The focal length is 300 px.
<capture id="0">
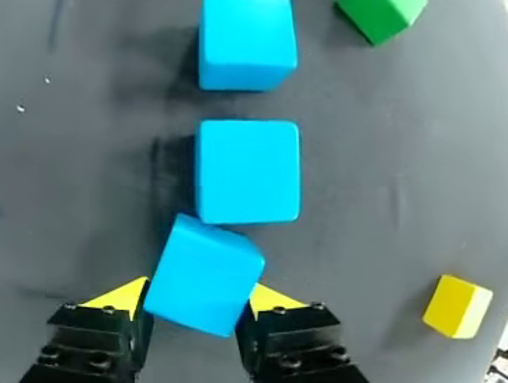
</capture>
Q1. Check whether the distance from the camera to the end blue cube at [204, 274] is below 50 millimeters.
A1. No

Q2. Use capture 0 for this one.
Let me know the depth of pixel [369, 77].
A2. Around 129 millimeters

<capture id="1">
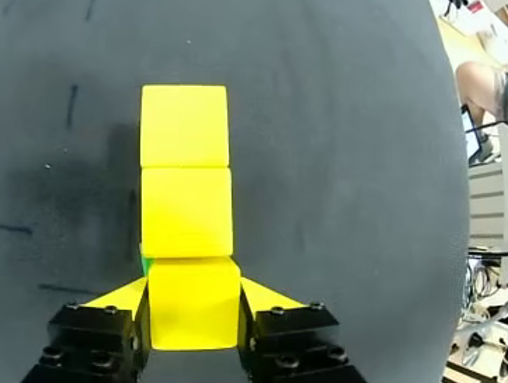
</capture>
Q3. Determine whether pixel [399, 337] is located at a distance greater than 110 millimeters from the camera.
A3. Yes

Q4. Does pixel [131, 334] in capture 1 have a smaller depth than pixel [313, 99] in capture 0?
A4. Yes

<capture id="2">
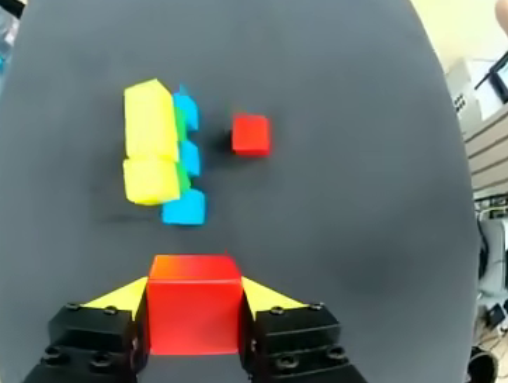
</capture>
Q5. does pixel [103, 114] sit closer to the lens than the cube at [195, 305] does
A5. No

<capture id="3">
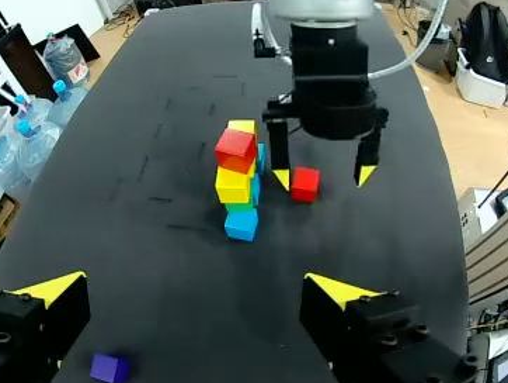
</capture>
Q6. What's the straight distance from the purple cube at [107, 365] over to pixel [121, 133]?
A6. Around 372 millimeters

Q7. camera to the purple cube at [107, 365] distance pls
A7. Around 246 millimeters

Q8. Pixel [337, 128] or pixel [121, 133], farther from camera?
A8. Pixel [121, 133]

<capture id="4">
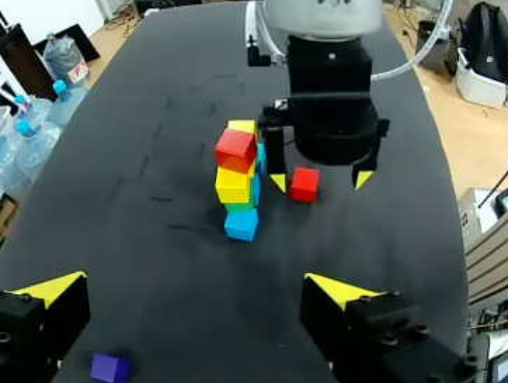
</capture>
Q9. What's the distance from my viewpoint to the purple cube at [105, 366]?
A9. Around 245 millimeters

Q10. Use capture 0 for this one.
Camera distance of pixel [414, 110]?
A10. Around 138 millimeters

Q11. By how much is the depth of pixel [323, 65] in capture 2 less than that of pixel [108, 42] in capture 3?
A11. 1886 millimeters

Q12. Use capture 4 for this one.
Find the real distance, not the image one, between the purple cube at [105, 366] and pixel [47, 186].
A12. Around 329 millimeters

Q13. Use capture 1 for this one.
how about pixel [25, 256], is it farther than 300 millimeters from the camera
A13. No

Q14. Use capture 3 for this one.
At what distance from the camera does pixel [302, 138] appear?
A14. Around 428 millimeters

